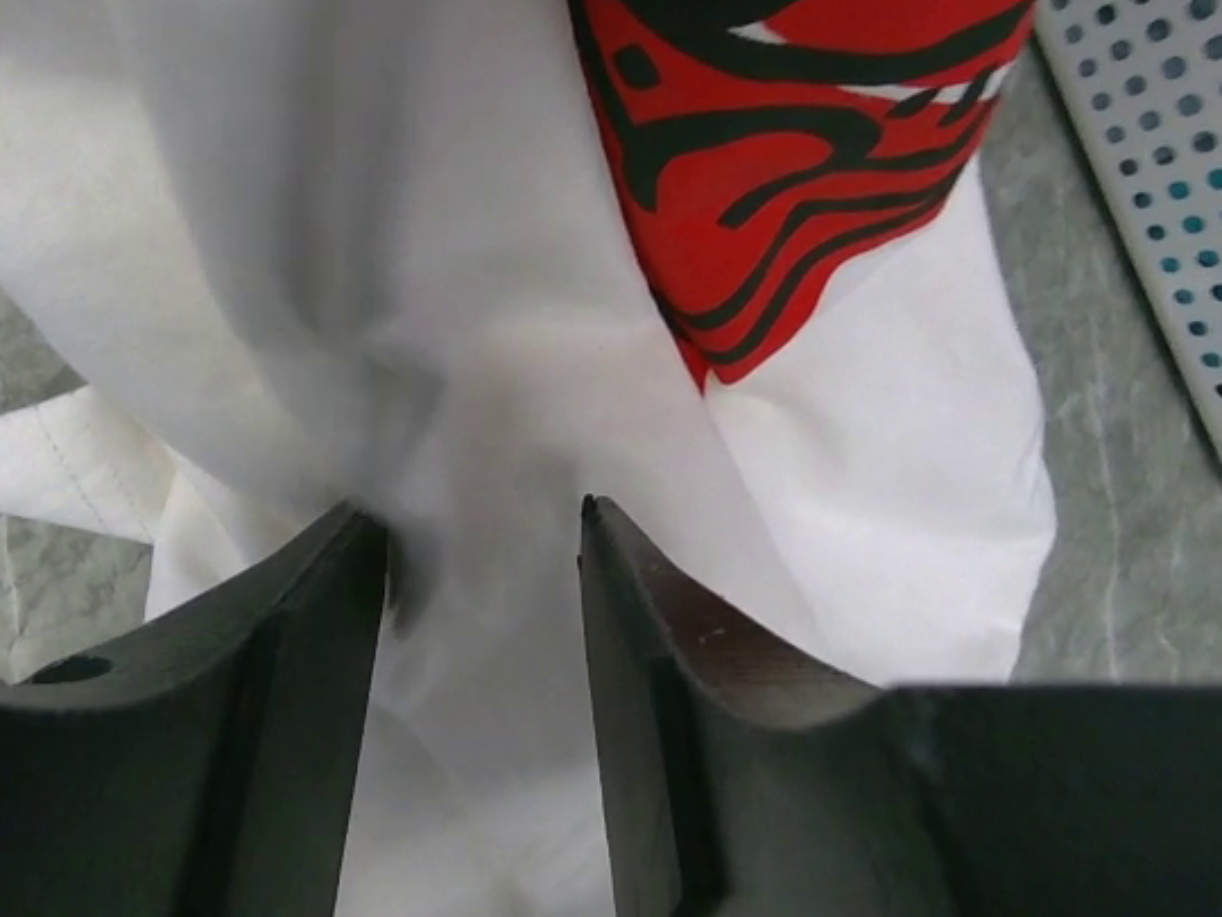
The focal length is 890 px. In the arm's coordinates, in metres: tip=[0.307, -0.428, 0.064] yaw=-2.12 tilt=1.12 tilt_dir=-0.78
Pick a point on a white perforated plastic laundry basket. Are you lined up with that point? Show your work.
White perforated plastic laundry basket: pixel (1141, 14)
Spot straight below the gripper: (464, 514)
Error right in the image ≈ 0.200 m
Error up in the image ≈ 0.149 m
Image right, in the arm's axes = (cos(yaw), sin(yaw)) = (cos(-2.12), sin(-2.12)) = (-0.522, -0.853)
Image up, in the arm's axes = (-sin(yaw), cos(yaw)) = (0.853, -0.522)
Move = error right · image right + error up · image up = 0.200 · (-0.522, -0.853) + 0.149 · (0.853, -0.522) = (0.023, -0.248) m
Target = tip + move = (0.307, -0.428) + (0.023, -0.248) = (0.330, -0.676) m
Length of the move = √(0.023² + (-0.248)²) = 0.249 m
Lined up (within 0.02 m)? 0.249 ≥ 0.02, so no
